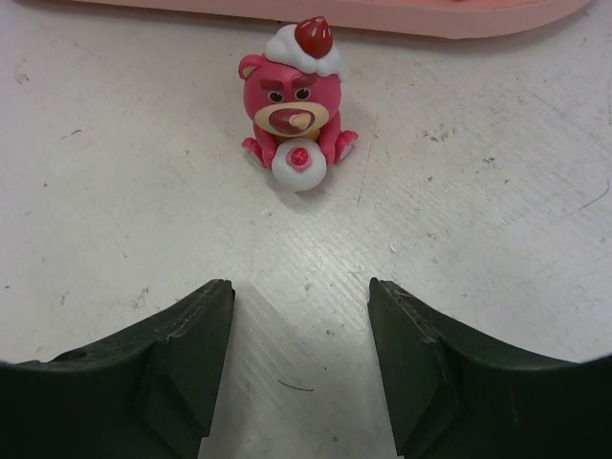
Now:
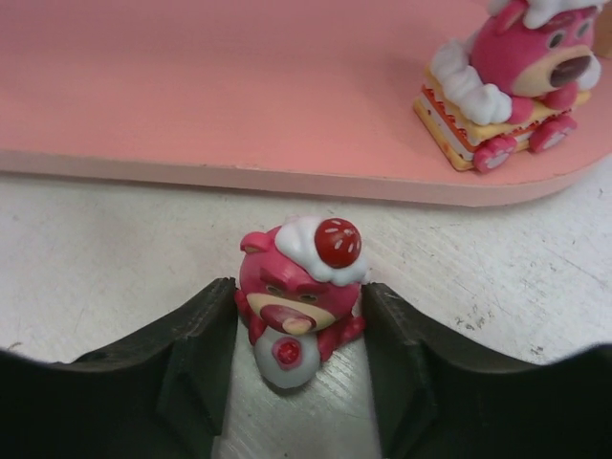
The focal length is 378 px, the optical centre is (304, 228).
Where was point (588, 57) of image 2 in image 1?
out of view
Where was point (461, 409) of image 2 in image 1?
on the gripper
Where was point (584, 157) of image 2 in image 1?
out of view
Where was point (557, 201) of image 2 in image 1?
[539, 47]
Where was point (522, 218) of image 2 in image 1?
[501, 59]
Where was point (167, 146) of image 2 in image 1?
out of view
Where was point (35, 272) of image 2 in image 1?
[89, 84]
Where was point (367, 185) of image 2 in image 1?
[358, 13]
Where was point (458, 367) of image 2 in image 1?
on the gripper
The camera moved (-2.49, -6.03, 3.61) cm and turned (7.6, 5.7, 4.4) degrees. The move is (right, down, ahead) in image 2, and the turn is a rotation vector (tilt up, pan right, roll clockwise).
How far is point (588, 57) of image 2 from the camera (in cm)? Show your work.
Match in image 1: out of view, so can't triangulate
Estimated depth ≈ 11.1 cm
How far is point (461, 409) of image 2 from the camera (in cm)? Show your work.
Match in image 1: it moves with the camera, so can't triangulate
Estimated depth ≈ 6.2 cm
